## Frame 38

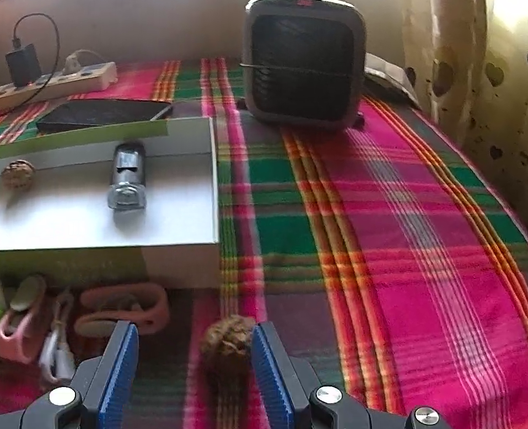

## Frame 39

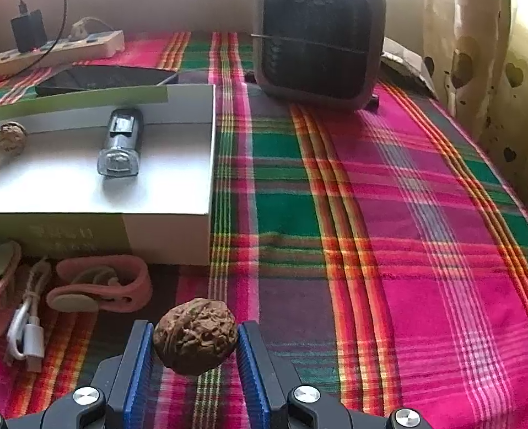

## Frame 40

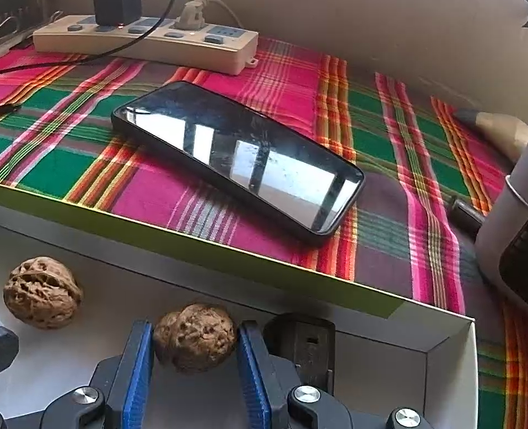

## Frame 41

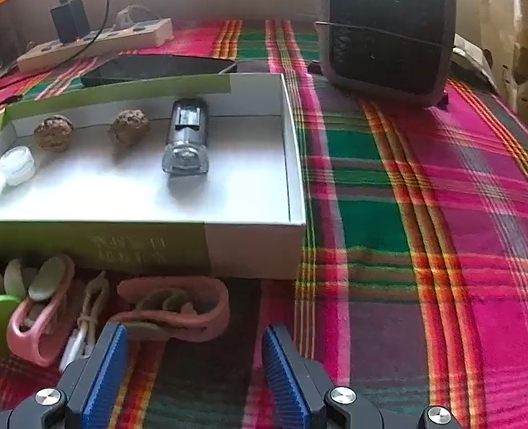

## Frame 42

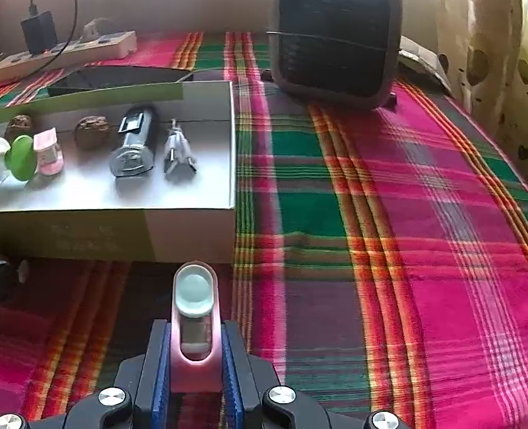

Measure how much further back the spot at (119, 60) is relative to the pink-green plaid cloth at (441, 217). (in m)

0.204

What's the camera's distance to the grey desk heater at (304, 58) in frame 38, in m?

0.287

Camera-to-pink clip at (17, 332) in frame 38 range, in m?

0.125

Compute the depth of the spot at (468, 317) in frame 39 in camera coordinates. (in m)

0.161

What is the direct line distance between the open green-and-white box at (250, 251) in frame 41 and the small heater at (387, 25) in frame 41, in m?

0.219

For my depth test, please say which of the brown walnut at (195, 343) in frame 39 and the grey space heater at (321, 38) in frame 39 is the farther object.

grey space heater

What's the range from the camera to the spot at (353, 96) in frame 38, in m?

0.300

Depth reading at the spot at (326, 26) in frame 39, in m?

0.255

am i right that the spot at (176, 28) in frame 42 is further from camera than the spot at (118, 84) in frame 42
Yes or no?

yes

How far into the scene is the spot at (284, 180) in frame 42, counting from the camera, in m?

0.214

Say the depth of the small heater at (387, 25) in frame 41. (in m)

0.227

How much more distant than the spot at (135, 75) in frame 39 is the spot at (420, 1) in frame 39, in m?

0.177

